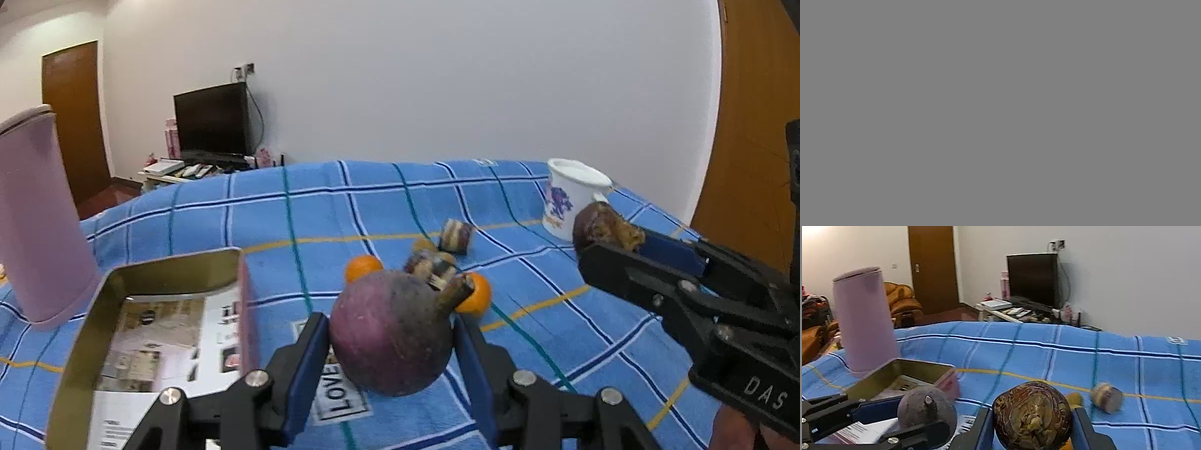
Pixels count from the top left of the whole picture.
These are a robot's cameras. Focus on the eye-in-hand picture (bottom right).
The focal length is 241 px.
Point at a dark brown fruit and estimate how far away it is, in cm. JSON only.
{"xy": [1033, 420], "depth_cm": 10.4}
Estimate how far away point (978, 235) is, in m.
3.154
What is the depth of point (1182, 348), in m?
0.359
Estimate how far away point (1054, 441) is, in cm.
10.4
